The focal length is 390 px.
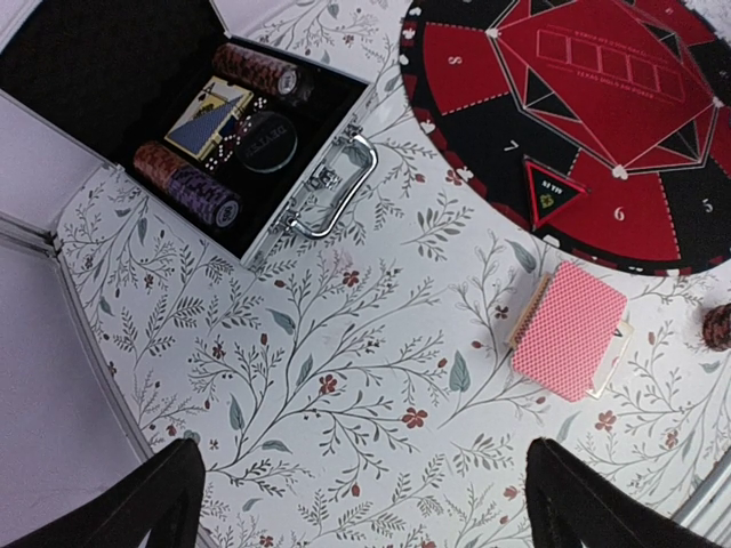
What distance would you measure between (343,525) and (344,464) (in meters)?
0.058

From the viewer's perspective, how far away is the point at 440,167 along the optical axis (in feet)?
1.103

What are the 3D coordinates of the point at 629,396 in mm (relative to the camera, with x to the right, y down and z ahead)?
(225, 108, 263)

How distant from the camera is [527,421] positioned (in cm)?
27.6

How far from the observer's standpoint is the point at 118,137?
1.109 feet

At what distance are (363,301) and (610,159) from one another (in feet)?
0.879

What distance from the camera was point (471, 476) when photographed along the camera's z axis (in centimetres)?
27.4

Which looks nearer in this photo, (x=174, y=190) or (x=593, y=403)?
(x=593, y=403)

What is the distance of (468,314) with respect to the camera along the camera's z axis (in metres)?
0.304

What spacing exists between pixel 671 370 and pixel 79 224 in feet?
2.167

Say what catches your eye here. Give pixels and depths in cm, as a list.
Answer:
- chip rolls (257, 69): 35.2 cm
- open case (103, 58): 26.8 cm
- pink card box (568, 331): 25.3 cm

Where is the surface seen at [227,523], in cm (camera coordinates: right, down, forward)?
(-12.5, 23.7, 29.5)

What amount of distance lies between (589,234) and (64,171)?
60.3 centimetres

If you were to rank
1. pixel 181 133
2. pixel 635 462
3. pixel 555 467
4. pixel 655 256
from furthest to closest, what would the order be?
pixel 181 133 > pixel 655 256 > pixel 635 462 > pixel 555 467

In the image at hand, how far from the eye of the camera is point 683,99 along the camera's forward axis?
0.306m

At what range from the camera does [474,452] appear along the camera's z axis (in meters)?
0.278

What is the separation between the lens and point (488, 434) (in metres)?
0.280

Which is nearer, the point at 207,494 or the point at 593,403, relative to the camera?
the point at 593,403
